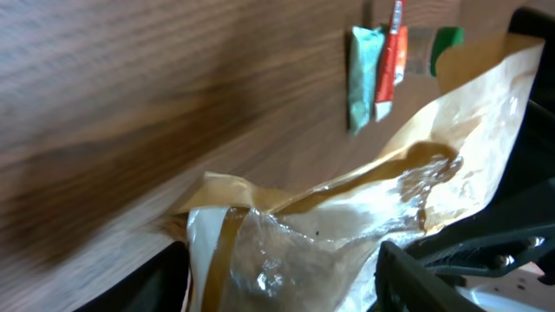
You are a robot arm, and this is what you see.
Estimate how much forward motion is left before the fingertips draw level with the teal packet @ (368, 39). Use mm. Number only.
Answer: 257
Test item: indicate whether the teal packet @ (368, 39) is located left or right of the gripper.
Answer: right
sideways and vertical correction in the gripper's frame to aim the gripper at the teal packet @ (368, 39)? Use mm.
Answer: 98 right, 53 up
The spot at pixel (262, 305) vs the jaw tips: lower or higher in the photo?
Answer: lower
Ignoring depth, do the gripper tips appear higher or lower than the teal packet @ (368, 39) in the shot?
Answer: lower
